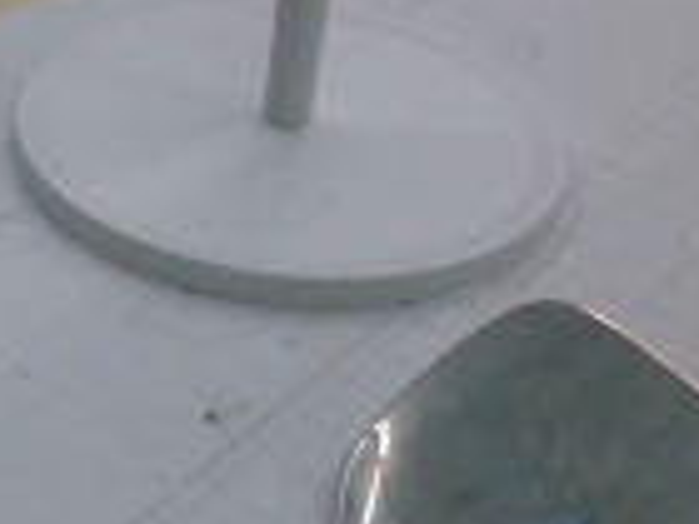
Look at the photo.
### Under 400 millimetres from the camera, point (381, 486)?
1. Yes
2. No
1. Yes

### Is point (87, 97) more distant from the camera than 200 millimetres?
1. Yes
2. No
1. Yes

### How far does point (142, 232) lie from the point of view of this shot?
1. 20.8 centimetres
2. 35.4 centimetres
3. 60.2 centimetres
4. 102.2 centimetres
2. 35.4 centimetres

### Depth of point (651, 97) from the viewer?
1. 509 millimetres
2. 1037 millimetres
1. 509 millimetres

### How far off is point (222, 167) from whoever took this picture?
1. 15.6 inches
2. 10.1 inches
1. 15.6 inches

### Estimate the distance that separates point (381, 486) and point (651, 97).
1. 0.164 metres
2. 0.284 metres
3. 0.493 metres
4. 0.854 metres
2. 0.284 metres

